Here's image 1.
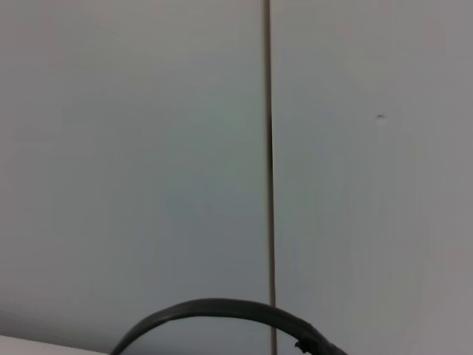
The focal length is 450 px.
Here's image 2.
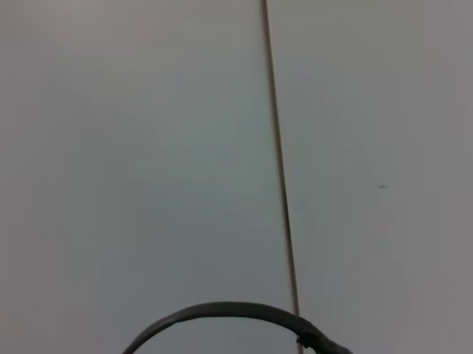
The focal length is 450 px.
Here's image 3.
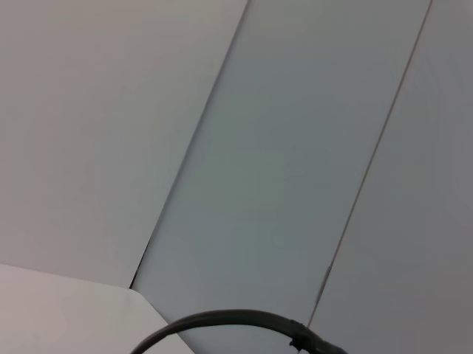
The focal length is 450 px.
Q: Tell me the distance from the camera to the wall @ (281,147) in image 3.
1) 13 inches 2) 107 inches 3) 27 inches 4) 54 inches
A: 3) 27 inches
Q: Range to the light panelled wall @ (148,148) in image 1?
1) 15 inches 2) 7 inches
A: 1) 15 inches
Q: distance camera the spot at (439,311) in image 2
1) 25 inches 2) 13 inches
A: 2) 13 inches
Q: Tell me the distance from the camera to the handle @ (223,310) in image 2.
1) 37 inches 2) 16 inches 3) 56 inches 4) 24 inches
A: 2) 16 inches
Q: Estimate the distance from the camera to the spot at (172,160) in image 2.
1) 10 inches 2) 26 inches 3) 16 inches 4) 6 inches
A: 3) 16 inches
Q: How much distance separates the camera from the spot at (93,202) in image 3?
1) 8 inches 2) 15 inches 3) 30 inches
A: 3) 30 inches
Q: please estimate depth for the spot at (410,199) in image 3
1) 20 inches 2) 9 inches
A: 1) 20 inches
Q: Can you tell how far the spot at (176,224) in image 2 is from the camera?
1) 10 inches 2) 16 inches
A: 2) 16 inches
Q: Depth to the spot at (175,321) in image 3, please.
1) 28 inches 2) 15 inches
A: 1) 28 inches
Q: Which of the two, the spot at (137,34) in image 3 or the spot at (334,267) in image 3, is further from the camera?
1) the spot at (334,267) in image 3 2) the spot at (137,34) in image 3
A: 2) the spot at (137,34) in image 3
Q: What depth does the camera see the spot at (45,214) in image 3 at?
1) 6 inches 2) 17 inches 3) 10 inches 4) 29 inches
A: 4) 29 inches
